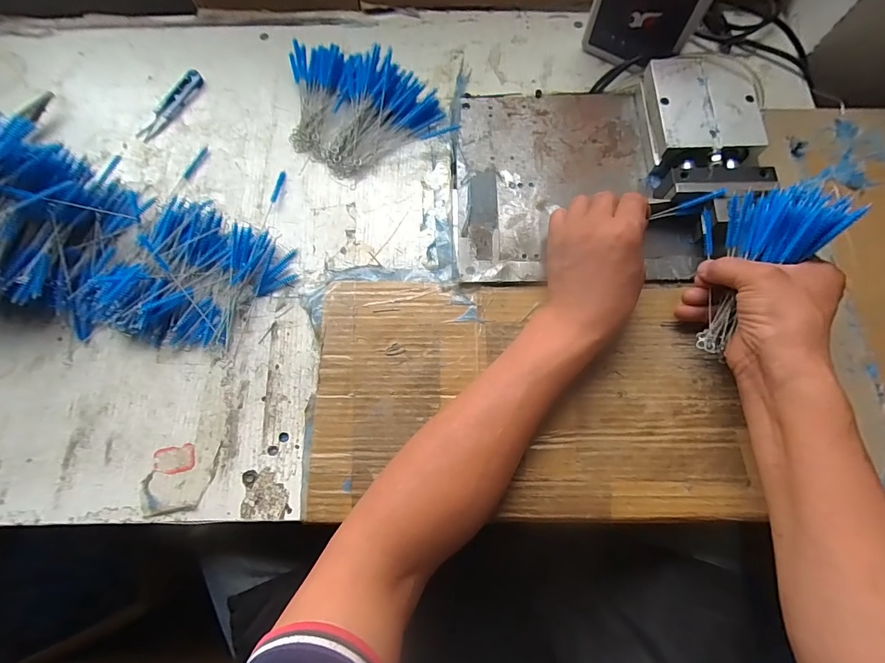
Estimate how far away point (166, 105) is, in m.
0.463
